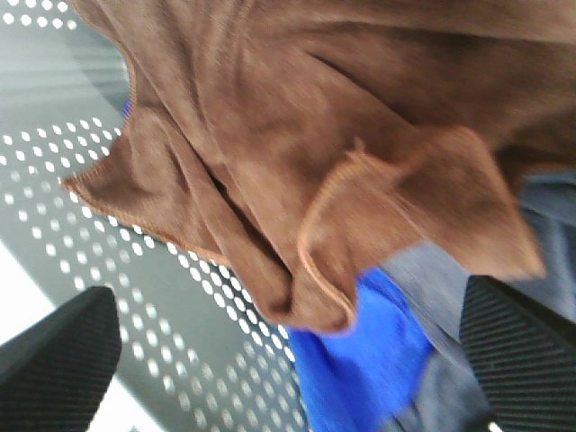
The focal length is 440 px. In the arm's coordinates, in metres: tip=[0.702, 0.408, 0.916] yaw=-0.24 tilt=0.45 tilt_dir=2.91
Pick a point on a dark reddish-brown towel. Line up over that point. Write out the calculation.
Dark reddish-brown towel: at (304, 139)
Going straight down, the gripper lands at: (376, 197)
Gap right in the image ≈ -0.040 m
Gap up in the image ≈ 0.021 m
Image right, in the arm's axes = (cos(yaw), sin(yaw)) = (cos(-0.24), sin(-0.24)) = (0.971, -0.238)
Image up, in the arm's axes = (-sin(yaw), cos(yaw)) = (0.238, 0.971)
Move = gap right · image right + gap up · image up = -0.040 · (0.971, -0.238) + 0.021 · (0.238, 0.971) = (-0.034, 0.030) m
Goal = tip + move = (0.702, 0.408) + (-0.034, 0.030) = (0.668, 0.438) m
Distance to move = √((-0.034)² + 0.030²) = 0.045 m
Lined up to begin with (within 0.02 m)? 0.045 ≥ 0.02, so no
